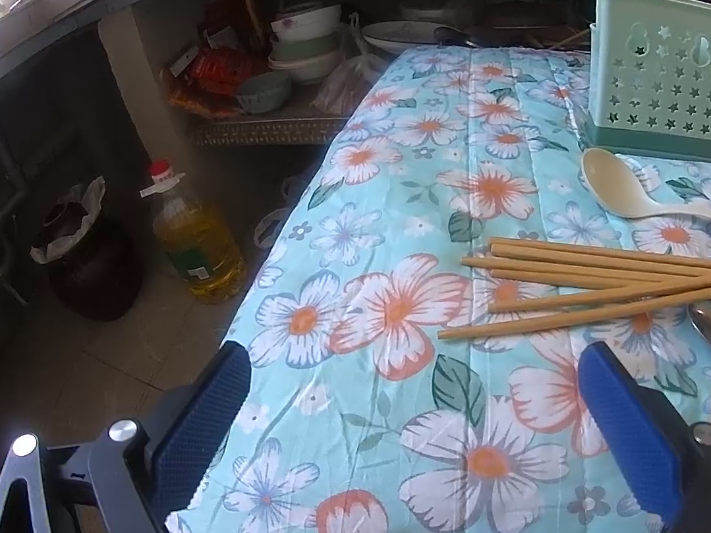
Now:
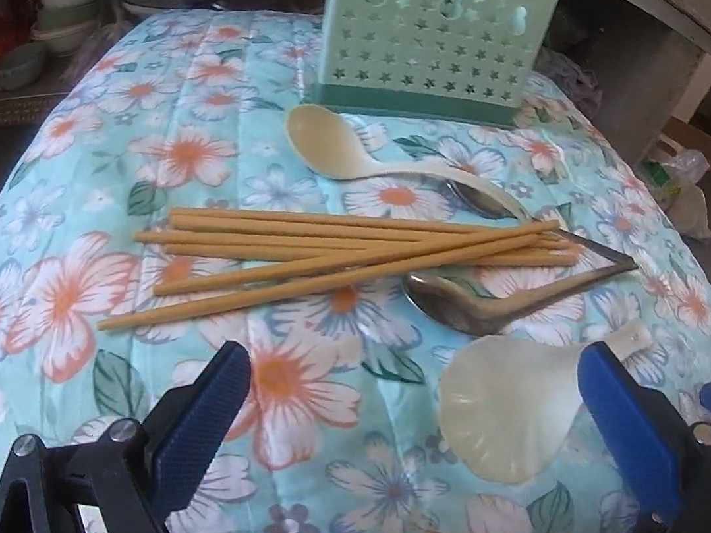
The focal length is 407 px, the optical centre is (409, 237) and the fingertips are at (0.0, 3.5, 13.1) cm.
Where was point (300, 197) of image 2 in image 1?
[597, 232]
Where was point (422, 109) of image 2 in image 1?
[682, 150]
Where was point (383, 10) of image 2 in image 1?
[646, 59]
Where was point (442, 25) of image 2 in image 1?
[695, 72]
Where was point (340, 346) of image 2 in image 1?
[639, 361]
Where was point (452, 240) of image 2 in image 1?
out of view
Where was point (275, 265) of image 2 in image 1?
[589, 292]
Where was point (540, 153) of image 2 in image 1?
out of view
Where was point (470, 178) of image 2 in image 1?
out of view
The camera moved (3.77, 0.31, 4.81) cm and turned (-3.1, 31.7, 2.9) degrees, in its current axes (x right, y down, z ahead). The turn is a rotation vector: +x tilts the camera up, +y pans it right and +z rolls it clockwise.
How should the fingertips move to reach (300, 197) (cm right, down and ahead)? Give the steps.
In image 1: (597, 232)
Lens distortion: too large to triangulate
Estimated depth ≈ 22.7 cm
Right of the camera ≈ -6.3 cm
Down from the camera ≈ -2.3 cm
Offset = (right, down, depth) - fingertips = (-6.3, -2.3, 22.7) - (0.0, 3.5, 13.1) = (-6.3, -5.8, 9.6) cm
Would closing now pinch that exact spot? no
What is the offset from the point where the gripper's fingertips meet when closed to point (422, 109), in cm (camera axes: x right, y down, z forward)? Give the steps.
In image 1: (682, 150)
Lens distortion: too large to triangulate
Estimated depth ≈ 32.8 cm
Right of the camera ≈ 1.0 cm
Down from the camera ≈ -10.7 cm
Offset = (right, down, depth) - fingertips = (1.0, -10.7, 32.8) - (0.0, 3.5, 13.1) = (1.0, -14.2, 19.7) cm
Would closing now pinch that exact spot? no
